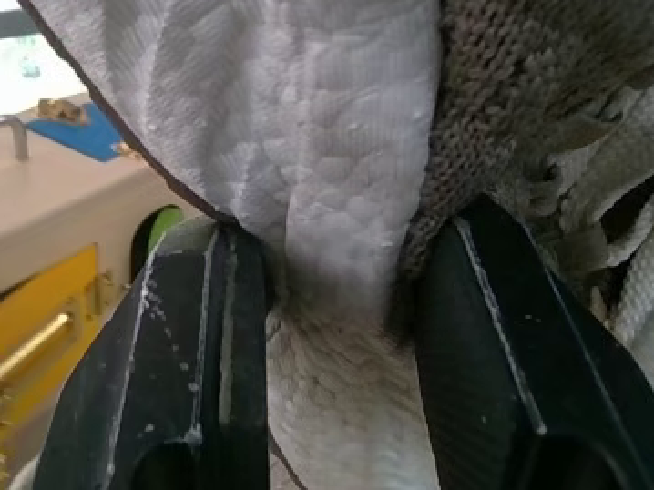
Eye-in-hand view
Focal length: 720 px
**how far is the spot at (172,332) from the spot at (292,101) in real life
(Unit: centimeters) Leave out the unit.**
2.5

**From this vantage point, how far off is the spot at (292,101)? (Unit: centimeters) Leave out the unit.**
6.8

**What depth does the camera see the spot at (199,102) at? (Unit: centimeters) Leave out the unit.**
7.3

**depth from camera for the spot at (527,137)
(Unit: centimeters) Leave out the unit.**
7.4

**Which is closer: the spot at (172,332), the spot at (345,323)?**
spot at (172,332)

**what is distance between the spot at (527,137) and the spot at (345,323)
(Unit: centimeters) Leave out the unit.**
3.1

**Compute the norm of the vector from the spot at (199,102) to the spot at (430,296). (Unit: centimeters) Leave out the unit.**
3.2

